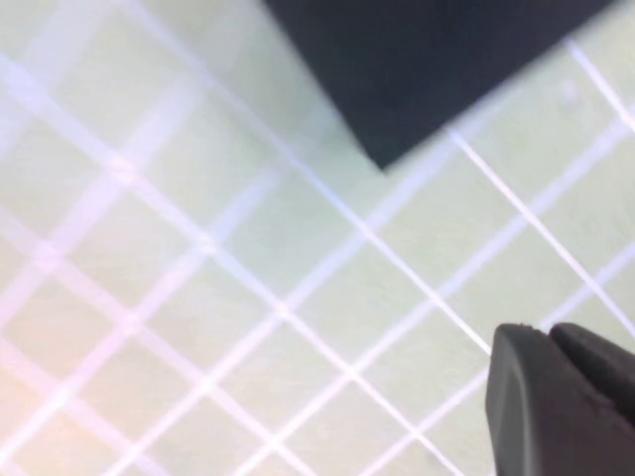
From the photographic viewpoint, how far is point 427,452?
10.50 inches

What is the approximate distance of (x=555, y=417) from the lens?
0.254ft

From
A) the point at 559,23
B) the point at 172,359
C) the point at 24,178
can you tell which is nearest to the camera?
the point at 559,23

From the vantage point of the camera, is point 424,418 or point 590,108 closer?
point 590,108

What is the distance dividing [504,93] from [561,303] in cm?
8.9

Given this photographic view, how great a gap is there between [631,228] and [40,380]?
0.254 meters

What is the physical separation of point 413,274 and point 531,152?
2.55 inches

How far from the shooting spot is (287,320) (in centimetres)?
25.2

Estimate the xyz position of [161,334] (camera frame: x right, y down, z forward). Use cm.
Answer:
(-6.5, 3.7, 25.6)

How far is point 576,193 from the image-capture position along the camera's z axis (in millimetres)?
232

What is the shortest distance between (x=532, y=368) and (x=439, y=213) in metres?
0.149

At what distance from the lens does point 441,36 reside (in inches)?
8.39

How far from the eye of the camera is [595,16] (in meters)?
0.211

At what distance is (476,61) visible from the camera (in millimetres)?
215

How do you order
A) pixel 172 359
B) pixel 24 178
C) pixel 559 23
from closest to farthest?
pixel 559 23, pixel 24 178, pixel 172 359

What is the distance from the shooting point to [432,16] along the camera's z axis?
0.211m

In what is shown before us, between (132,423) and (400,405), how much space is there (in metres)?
0.119

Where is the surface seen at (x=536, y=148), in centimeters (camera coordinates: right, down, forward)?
(8.4, -3.7, 22.7)

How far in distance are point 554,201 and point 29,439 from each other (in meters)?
0.249

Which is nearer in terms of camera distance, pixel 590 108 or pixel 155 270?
pixel 590 108

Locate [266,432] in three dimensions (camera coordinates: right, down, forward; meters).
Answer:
(-0.021, 0.083, 0.268)

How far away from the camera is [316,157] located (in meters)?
0.230

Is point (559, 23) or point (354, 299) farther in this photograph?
point (354, 299)
